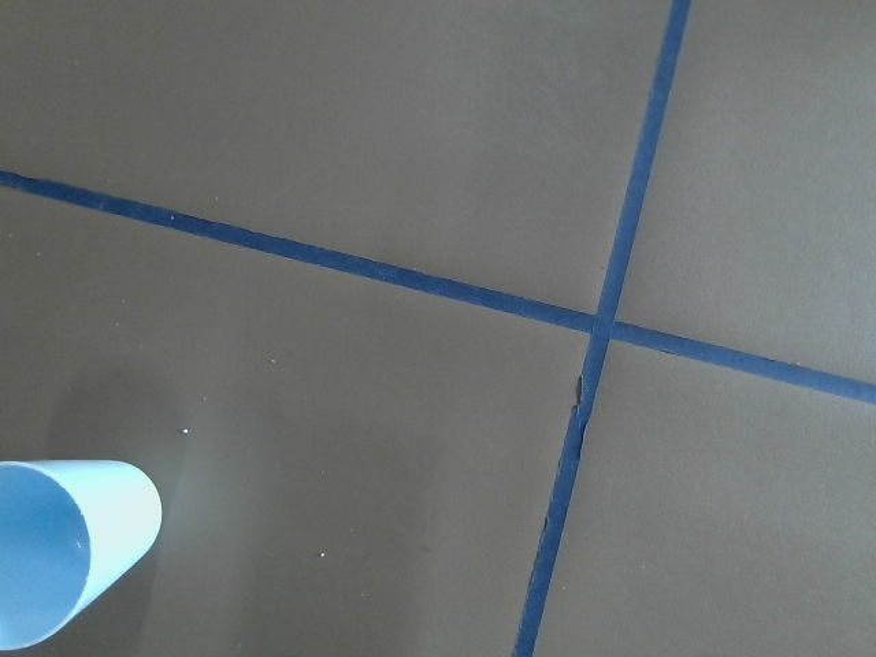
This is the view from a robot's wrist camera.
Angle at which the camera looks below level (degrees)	86 degrees
